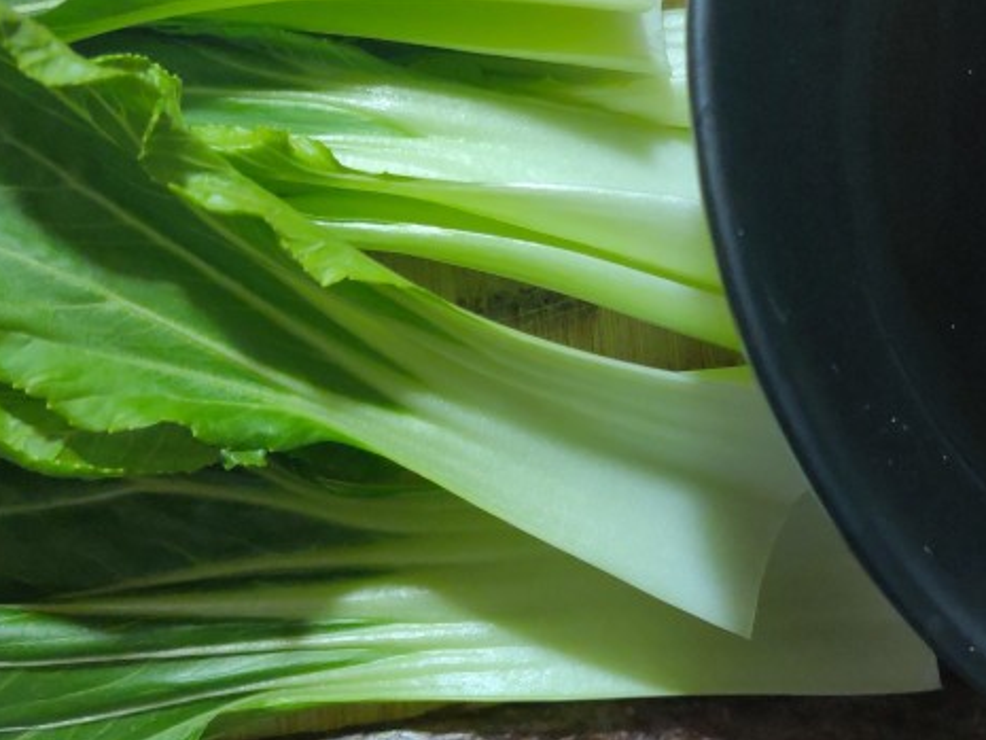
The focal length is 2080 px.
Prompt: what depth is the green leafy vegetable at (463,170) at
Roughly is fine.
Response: 0.32 m.

